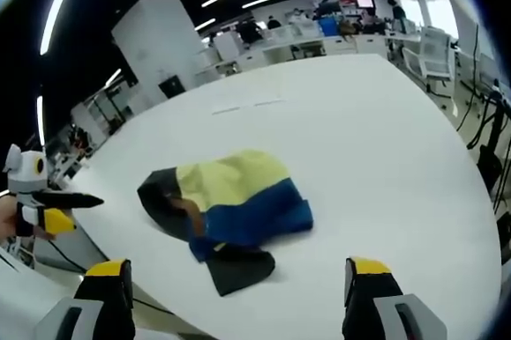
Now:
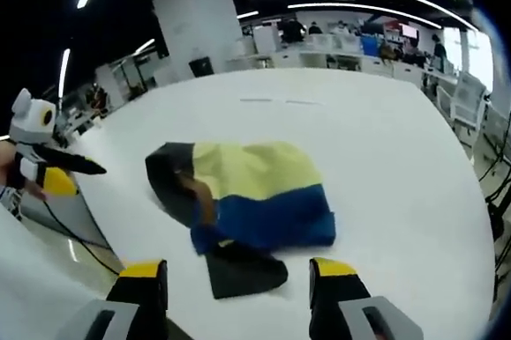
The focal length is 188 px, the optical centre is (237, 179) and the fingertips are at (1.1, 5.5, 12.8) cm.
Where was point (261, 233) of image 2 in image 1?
[246, 232]
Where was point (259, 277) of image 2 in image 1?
[252, 270]
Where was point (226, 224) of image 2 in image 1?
[215, 231]
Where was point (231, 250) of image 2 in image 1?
[225, 252]
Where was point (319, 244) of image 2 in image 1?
[299, 230]
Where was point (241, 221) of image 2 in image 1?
[227, 225]
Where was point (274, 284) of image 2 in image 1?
[266, 273]
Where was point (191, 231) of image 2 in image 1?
[190, 243]
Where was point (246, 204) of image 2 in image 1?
[229, 210]
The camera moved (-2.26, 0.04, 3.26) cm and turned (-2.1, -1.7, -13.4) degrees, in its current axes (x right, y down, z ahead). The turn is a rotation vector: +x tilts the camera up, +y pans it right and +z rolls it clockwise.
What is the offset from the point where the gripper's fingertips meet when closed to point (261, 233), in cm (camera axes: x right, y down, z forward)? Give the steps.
Same point in image 1: (246, 232)
Lens distortion: small
With the camera's turn undone = (246, 232) rotated by (2.1, 1.7, 13.4) degrees = (240, 226)
Parallax in x = 240 − 261 = -21 px
Pixels from centre = 240 − 237 = 3 px
Depth = (focal length × move right − pixels from centre × move ahead) / parallax = (188 × (-2.26) − 3 × 3.26) / (-21) = (-424.88 − 9.78) / (-21) = -434.66 / (-21) = 20.7 cm
Right of the camera ≈ 2.8 cm
Down from the camera ≈ 6.2 cm
From the fingertips = (right, down, depth) − fingertips = (2.8, 6.2, 20.7) − (1.1, 5.5, 12.8) = (1.7, 0.7, 7.9) cm
Would the fingertips close on that exact spot? no
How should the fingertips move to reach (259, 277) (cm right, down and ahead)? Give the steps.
Same point in image 1: (252, 270)
Lens distortion: too large to triangulate
Estimated depth ≈ 17.2 cm
Right of the camera ≈ 2.2 cm
Down from the camera ≈ 10.1 cm
From the fingertips = (right, down, depth) − fingertips = (2.2, 10.1, 17.2) − (1.1, 5.5, 12.8) = (1.1, 4.6, 4.4) cm
Would the fingertips close on that exact spot? no
